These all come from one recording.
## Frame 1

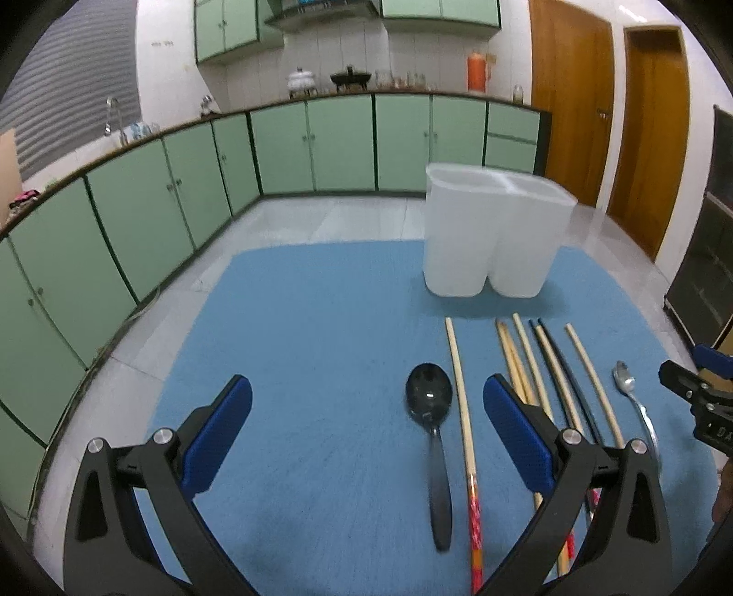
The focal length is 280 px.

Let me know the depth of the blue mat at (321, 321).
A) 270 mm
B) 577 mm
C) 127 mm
A) 270 mm
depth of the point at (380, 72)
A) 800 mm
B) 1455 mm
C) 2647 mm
B) 1455 mm
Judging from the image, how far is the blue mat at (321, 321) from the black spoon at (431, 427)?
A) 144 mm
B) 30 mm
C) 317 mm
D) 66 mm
A) 144 mm
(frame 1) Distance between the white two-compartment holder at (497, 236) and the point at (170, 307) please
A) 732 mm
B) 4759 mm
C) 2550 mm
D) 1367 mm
D) 1367 mm
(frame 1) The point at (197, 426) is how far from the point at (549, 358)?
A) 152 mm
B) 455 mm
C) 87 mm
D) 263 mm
D) 263 mm
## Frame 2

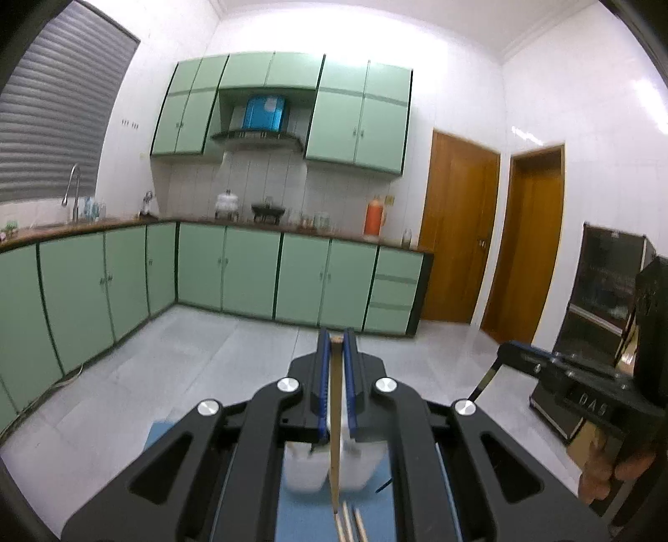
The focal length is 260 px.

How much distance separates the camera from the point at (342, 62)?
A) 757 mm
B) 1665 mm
B) 1665 mm
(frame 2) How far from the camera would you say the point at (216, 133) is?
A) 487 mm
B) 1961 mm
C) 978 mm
B) 1961 mm
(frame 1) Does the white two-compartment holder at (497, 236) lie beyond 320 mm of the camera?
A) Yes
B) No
B) No
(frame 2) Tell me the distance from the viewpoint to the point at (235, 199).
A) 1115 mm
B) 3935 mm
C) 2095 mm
C) 2095 mm
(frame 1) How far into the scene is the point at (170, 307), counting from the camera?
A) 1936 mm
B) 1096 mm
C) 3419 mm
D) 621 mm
B) 1096 mm
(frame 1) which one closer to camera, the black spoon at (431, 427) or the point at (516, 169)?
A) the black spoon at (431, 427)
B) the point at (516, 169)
A) the black spoon at (431, 427)
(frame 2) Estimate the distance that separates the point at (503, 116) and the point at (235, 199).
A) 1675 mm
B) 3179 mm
B) 3179 mm
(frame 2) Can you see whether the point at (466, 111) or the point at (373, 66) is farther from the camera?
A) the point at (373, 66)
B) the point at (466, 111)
B) the point at (466, 111)
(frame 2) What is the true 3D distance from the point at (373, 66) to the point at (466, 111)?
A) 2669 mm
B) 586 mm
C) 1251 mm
C) 1251 mm
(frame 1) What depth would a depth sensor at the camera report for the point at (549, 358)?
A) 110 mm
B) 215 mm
B) 215 mm
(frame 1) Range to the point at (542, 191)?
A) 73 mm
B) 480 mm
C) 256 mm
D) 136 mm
C) 256 mm
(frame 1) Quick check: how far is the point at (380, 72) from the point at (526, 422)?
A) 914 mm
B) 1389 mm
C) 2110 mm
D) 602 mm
C) 2110 mm
